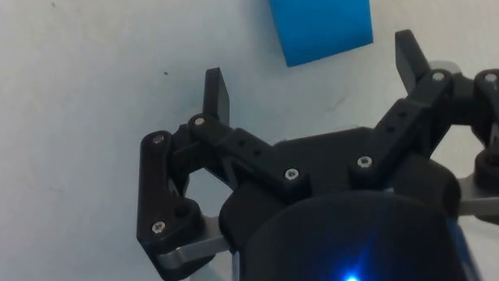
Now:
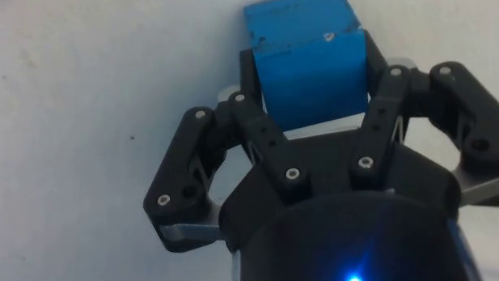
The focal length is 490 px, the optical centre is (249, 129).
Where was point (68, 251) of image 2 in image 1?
[102, 187]
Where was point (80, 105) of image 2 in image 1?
[120, 37]
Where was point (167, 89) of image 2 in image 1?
[200, 24]
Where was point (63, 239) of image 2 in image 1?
[98, 174]
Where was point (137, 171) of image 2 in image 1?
[170, 108]
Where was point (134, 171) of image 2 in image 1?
[167, 108]
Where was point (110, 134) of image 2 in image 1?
[146, 68]
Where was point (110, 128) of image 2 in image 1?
[146, 62]
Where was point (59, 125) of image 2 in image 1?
[100, 56]
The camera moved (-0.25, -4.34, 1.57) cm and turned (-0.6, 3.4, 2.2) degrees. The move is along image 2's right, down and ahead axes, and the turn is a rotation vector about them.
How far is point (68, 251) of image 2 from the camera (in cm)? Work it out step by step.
In image 1: (102, 187)
Lens distortion: small
Corrected for the turn = (102, 187) rotated by (0.6, -3.4, -2.2) degrees = (72, 189)
Shift in y = 189 - 251 = -62 px
Pixels from centre = 189 - 129 = 60 px
Depth = (focal length * move down - pixels from centre * move ahead) / shift = (490 * (-4.34) - 60 * 1.57) / (-62) = (-2126.6 - 94.2) / (-62) = -2220.8 / (-62) = 35.8 cm
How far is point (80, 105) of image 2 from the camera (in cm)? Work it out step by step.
In image 1: (120, 37)
Lens distortion: small
Corrected for the turn = (120, 37) rotated by (0.6, -3.4, -2.2) degrees = (84, 36)
Shift in y = 36 - 105 = -69 px
Pixels from centre = 36 - 129 = -93 px
Depth = (focal length * move down - pixels from centre * move ahead) / shift = (490 * (-4.34) - (-93) * 1.57) / (-69) = (-2126.6 - (-146.01)) / (-69) = -1980.59 / (-69) = 28.7 cm
